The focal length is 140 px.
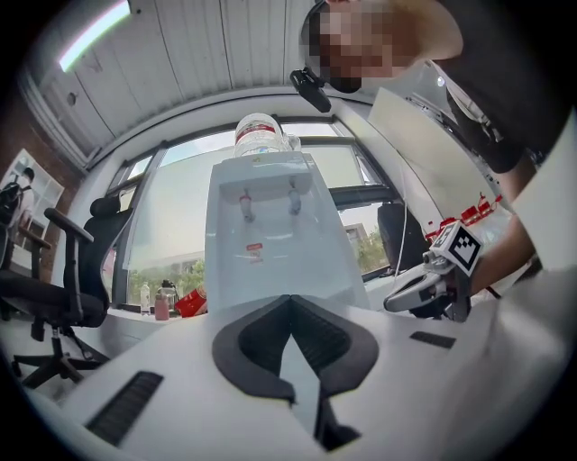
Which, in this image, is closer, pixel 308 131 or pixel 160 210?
pixel 160 210

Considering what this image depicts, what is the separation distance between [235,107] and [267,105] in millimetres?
410

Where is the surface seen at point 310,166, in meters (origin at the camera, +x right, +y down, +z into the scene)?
(0.067, -0.174, 0.346)

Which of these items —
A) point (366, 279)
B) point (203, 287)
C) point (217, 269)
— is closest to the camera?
point (217, 269)

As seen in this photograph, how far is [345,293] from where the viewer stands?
8.90 inches

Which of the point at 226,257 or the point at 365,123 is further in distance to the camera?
the point at 365,123

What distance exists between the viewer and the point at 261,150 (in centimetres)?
42.7

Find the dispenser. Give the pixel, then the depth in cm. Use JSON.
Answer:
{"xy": [270, 244], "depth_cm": 27.2}

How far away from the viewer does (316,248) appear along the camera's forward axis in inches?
10.66

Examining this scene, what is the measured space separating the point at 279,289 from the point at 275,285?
1.0 centimetres

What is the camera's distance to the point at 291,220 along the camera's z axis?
30.0cm

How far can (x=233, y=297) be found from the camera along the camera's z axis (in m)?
0.215

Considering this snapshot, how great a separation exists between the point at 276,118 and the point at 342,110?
0.932 metres

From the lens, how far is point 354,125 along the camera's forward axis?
52.41 inches

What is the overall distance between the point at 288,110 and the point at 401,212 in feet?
6.058

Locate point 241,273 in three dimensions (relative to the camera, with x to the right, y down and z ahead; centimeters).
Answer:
(-8.4, 8.1, 24.0)

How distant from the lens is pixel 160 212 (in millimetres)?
1005

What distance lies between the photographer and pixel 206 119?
1358 mm
